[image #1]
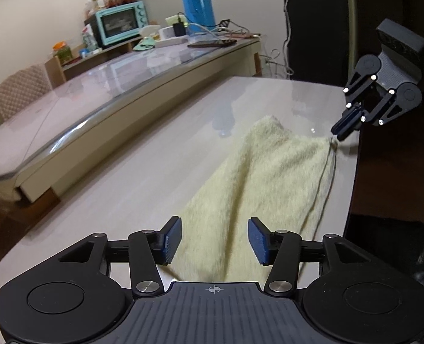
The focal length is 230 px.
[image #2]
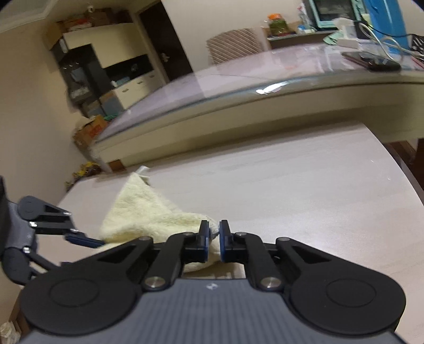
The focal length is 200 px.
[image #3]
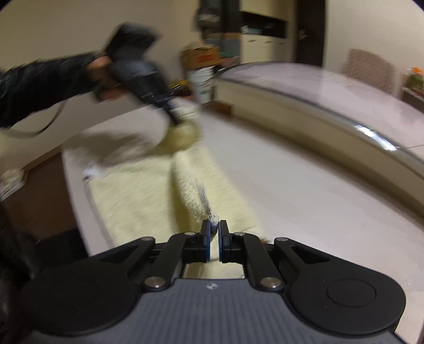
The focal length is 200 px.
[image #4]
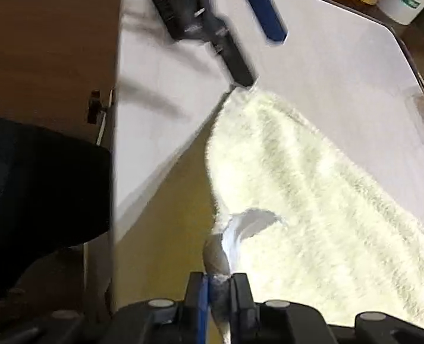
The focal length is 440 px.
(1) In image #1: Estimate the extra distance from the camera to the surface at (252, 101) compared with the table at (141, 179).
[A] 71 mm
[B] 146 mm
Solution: [B]
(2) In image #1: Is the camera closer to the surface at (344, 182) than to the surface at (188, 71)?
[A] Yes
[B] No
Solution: [A]
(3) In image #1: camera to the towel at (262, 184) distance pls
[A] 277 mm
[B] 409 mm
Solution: [A]
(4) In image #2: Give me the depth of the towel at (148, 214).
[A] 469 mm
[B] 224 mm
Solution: [B]
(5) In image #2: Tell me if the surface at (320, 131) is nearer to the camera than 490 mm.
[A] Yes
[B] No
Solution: [A]
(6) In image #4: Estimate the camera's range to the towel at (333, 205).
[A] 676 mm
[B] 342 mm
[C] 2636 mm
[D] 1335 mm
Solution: [B]
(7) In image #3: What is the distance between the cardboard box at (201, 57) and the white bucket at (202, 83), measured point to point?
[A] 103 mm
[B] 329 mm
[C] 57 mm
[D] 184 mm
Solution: [B]
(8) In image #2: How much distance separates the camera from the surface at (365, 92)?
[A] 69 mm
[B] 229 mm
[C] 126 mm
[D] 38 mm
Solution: [B]
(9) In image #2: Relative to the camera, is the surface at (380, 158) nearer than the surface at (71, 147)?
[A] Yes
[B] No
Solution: [A]
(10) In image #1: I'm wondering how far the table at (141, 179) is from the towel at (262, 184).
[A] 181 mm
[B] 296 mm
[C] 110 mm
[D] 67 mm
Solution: [A]
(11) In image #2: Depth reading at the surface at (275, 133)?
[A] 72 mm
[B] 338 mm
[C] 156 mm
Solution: [B]
